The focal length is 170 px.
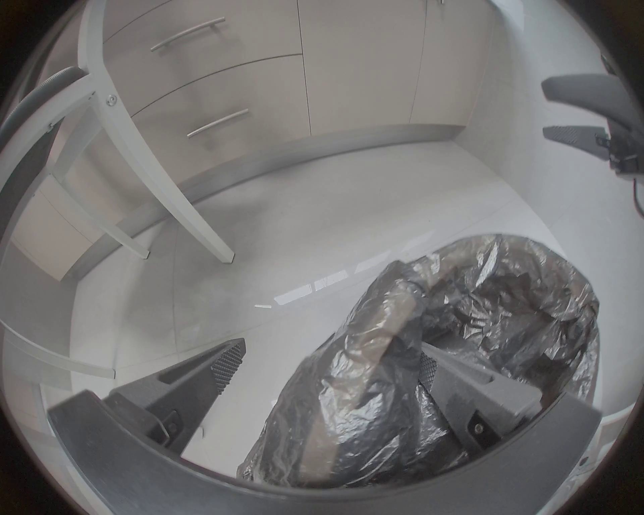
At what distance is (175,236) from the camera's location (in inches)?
16.86

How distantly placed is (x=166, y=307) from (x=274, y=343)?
29.1 cm

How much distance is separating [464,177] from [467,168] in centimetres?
10.9

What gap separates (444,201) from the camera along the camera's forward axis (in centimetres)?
43.8

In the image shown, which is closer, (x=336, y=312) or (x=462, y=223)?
(x=336, y=312)

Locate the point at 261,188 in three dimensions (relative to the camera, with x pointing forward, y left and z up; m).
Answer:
(0.500, 0.189, 0.215)

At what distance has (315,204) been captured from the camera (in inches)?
17.56

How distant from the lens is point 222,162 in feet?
1.296

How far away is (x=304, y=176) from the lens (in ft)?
1.694

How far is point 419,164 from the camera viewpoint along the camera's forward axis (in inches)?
21.27

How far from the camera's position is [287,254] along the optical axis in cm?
37.2

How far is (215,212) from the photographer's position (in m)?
0.462

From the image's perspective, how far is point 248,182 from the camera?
1.726 feet

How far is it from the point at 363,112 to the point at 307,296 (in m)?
0.544

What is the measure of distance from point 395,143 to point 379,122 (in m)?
0.202

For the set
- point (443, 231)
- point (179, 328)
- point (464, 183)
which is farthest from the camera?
point (464, 183)

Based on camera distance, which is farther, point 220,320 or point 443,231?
point 443,231

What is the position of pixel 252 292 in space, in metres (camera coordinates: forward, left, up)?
(0.333, 0.141, -0.070)

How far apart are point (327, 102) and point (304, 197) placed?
0.274 m

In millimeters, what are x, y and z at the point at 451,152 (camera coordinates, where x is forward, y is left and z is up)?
(616, -610, 497)

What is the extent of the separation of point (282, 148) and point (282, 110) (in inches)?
5.70

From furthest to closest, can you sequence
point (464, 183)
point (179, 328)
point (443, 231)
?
point (464, 183) → point (443, 231) → point (179, 328)

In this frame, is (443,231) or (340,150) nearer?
(443,231)
